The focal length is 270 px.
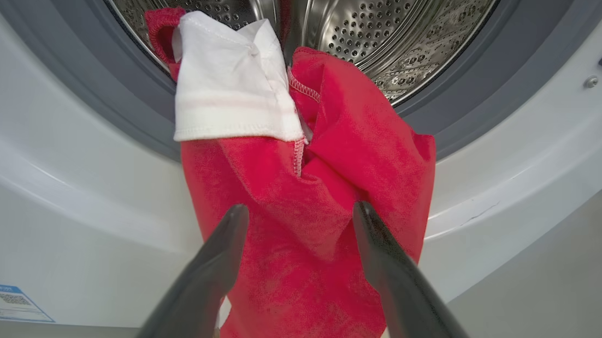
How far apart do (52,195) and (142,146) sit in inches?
2.91

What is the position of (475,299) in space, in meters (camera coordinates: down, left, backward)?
(0.271, -0.362, -0.544)

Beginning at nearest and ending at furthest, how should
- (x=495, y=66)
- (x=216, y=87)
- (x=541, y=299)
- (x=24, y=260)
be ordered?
(x=216, y=87)
(x=495, y=66)
(x=24, y=260)
(x=541, y=299)

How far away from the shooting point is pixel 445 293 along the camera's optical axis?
359 mm

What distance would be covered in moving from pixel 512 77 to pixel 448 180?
0.093m

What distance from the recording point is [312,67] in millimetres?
163

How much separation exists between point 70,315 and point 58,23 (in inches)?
13.51

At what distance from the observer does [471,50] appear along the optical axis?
192mm

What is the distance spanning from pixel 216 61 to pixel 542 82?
0.657ft

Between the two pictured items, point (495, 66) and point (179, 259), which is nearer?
point (495, 66)

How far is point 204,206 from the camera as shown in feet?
0.483

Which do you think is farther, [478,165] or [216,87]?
[478,165]

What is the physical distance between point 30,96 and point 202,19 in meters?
0.103

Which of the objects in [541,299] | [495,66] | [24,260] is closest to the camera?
[495,66]

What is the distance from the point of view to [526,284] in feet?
2.011

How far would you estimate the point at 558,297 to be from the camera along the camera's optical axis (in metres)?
0.610

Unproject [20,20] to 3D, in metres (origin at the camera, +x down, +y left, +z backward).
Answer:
(-0.068, 0.129, -0.116)

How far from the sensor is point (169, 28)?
0.200m

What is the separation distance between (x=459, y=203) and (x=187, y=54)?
0.241 metres

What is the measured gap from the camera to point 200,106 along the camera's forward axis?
0.124 m

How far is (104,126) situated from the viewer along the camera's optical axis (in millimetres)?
161

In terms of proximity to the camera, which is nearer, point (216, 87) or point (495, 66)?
point (216, 87)

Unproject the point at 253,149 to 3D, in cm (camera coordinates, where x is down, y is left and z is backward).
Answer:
(-1.0, 2.3, -13.0)
